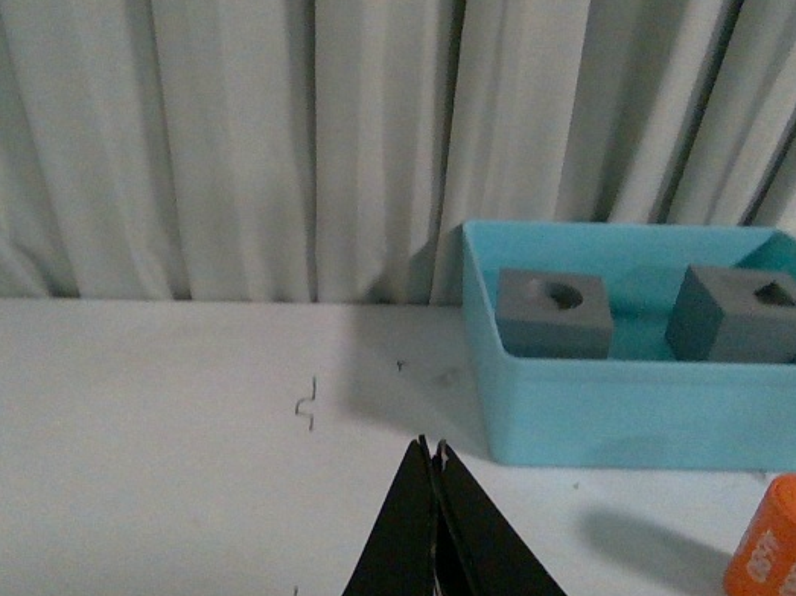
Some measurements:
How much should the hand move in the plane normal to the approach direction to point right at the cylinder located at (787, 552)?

Go 9 inches right and 8 inches down.

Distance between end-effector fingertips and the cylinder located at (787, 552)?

Estimated at 13 inches.

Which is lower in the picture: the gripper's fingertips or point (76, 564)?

In the picture, point (76, 564) appears lower than the gripper's fingertips.

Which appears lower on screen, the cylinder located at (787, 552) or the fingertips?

In the picture, the cylinder located at (787, 552) appears lower than the fingertips.

